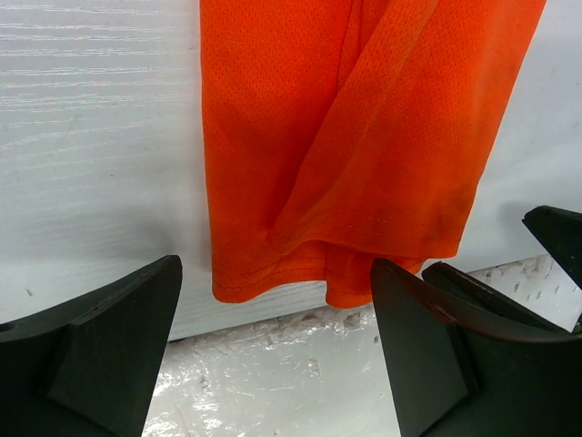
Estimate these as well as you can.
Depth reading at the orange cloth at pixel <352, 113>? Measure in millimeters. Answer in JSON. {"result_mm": 111}
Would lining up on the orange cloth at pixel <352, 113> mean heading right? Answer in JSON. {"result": true}
